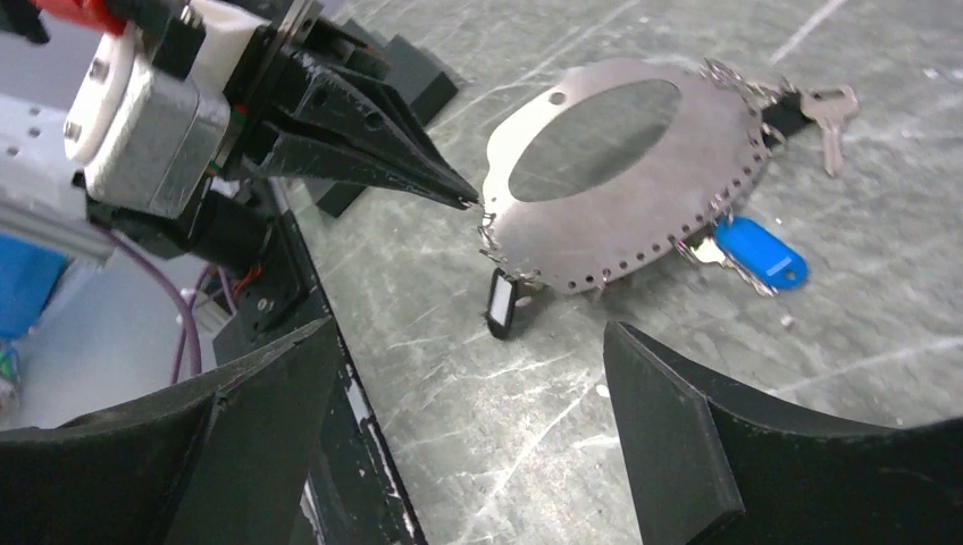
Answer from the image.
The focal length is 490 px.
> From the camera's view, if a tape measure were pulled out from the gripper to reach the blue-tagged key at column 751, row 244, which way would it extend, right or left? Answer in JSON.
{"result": "right"}
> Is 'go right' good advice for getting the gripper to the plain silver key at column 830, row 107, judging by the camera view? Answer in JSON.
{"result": "yes"}
